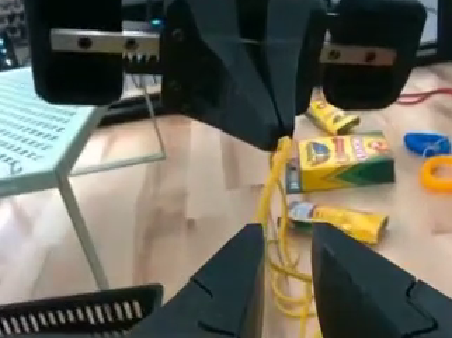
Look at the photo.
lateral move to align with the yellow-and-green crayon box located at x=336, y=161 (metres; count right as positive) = 0.081
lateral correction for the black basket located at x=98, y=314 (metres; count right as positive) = -0.115
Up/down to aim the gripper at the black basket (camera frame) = down
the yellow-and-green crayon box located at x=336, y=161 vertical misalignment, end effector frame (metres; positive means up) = -0.109
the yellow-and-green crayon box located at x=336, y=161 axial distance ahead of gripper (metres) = 0.351
